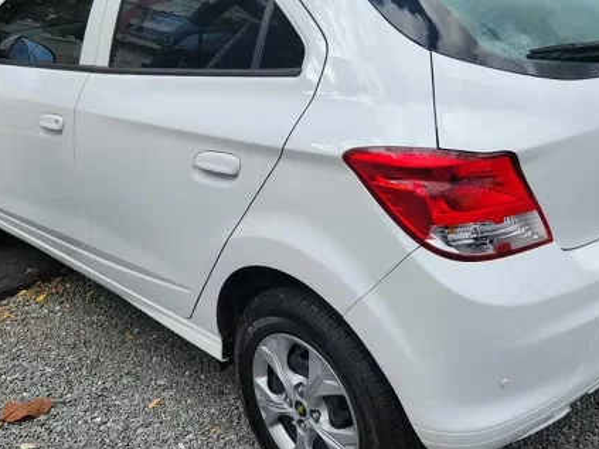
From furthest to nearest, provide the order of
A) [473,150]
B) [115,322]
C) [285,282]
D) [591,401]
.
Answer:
[115,322] > [591,401] > [285,282] > [473,150]

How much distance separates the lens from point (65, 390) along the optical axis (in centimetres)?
307

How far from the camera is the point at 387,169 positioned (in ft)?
6.08

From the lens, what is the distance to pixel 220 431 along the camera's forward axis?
2773 millimetres

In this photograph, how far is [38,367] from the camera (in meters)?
3.24

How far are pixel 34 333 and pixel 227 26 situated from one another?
184 cm

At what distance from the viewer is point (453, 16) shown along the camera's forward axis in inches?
79.1

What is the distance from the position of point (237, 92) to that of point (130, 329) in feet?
5.10

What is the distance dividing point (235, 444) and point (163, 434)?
27 centimetres

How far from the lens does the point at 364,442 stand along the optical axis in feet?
6.96

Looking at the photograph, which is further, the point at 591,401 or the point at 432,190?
the point at 591,401

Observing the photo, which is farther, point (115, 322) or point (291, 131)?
point (115, 322)

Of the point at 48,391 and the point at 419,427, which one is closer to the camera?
the point at 419,427

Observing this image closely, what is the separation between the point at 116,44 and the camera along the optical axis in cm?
281

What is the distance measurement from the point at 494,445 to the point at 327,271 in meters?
0.60

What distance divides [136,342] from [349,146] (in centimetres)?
180

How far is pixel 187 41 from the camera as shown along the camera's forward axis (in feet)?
8.30

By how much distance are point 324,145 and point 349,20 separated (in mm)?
360

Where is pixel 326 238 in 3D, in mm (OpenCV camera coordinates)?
(71, 35, 2009)

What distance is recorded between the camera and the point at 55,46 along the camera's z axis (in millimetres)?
3163

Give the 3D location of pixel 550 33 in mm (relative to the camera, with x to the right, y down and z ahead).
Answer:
(710, -540, 2113)

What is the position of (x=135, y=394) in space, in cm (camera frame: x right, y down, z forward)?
(-62, 64, 301)

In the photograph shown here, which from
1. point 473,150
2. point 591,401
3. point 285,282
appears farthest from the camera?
point 591,401
